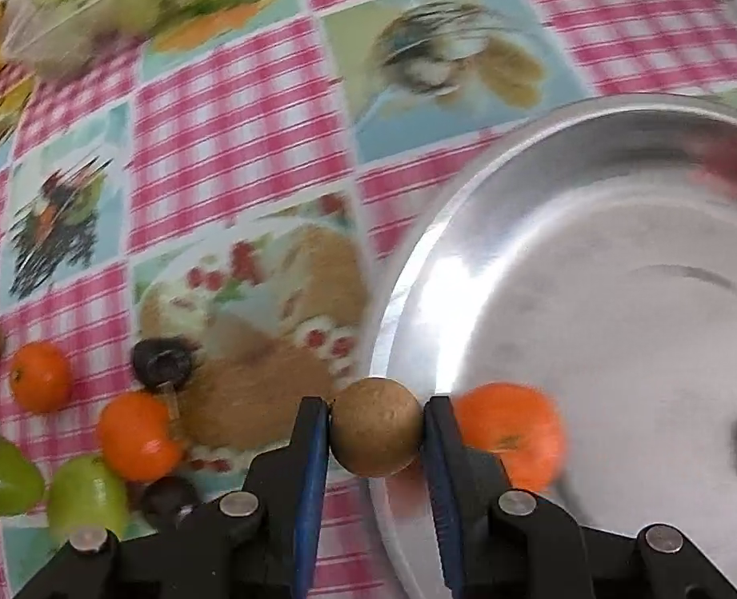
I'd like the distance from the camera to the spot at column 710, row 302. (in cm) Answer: 16 cm.
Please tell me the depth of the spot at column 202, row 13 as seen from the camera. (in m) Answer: 0.29 m.
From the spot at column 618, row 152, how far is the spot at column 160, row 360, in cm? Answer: 20 cm.
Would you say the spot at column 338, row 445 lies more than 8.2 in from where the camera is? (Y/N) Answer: N.
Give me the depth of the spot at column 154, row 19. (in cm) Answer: 29 cm.
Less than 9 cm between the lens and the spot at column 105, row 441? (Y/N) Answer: N.
